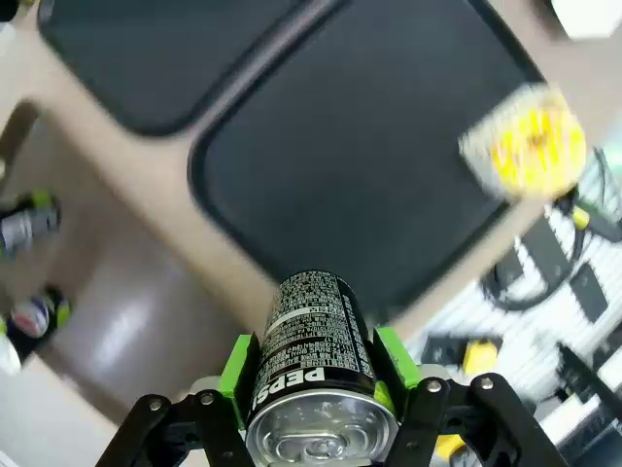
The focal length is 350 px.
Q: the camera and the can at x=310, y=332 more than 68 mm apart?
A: yep
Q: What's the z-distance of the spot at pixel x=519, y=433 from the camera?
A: 72 mm
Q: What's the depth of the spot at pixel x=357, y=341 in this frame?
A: 125 mm
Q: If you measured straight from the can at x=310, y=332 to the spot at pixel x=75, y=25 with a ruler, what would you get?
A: 386 mm
